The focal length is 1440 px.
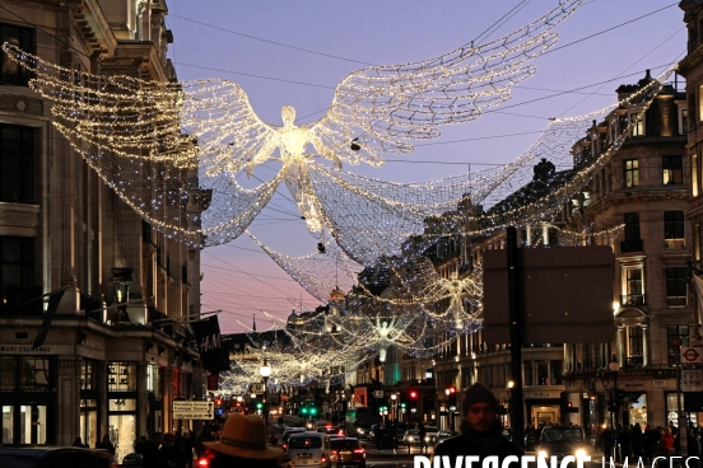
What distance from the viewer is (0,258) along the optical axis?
44.8 metres

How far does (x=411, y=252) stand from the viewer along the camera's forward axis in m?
55.7

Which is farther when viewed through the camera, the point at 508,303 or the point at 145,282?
the point at 145,282

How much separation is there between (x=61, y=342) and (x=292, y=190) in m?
15.4

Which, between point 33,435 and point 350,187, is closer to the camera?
point 350,187

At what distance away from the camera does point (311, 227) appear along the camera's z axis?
123 ft

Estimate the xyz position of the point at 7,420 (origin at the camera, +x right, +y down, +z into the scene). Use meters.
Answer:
(-10.73, 5.81, 44.84)

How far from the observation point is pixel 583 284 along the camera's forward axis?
10907 millimetres

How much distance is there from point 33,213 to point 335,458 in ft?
46.9

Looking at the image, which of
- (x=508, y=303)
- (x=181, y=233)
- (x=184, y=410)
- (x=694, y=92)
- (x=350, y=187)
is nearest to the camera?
(x=508, y=303)

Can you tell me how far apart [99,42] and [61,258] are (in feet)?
29.4

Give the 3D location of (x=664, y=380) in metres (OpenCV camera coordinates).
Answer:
(16.26, 7.65, 74.59)

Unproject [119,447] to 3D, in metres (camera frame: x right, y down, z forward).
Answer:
(-8.62, 7.91, 53.35)

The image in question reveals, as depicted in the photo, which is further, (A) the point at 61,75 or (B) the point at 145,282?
(B) the point at 145,282

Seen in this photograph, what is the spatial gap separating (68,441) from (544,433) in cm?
1508

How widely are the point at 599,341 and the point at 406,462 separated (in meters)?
49.7

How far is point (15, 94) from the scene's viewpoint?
147ft

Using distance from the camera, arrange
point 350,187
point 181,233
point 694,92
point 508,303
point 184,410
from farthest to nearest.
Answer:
point 694,92 → point 184,410 → point 181,233 → point 350,187 → point 508,303

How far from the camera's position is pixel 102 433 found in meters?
50.3

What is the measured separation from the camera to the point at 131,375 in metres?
54.0

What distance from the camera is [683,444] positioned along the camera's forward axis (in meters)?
50.3

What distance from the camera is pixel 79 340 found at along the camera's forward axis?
151 ft

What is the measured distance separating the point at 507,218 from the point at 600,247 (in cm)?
2977
